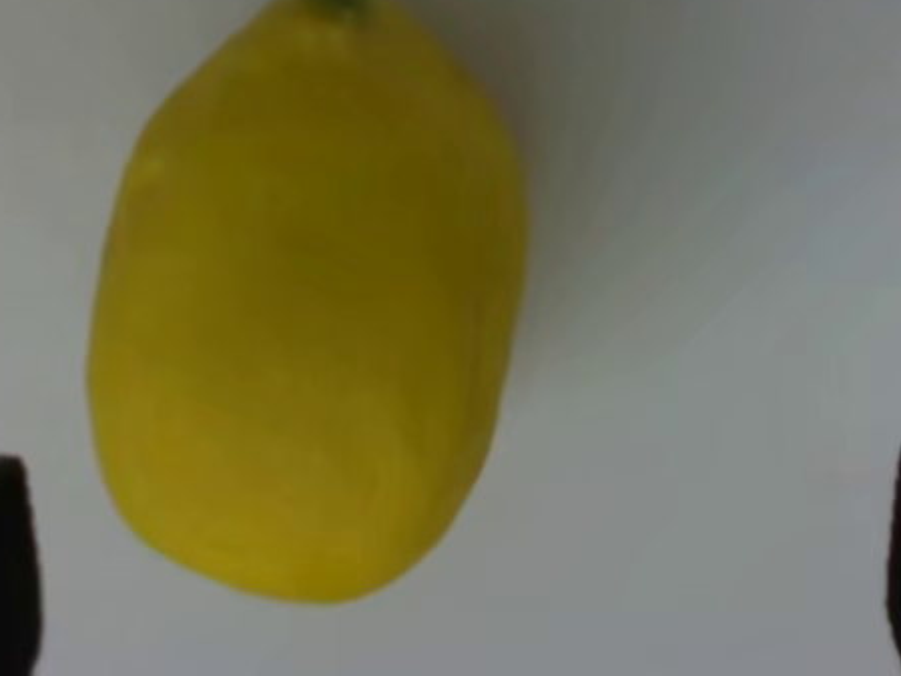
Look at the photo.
Q1. Identify whether the lemon seen at (306, 305) is left or right of the gripper in the image. Answer in JSON.
A1. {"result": "left"}

Q2. Approach-axis distance from fingertips to the lemon seen at (306, 305), please. Report lengths in cm. Answer in JSON.
A2. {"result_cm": 3.1}

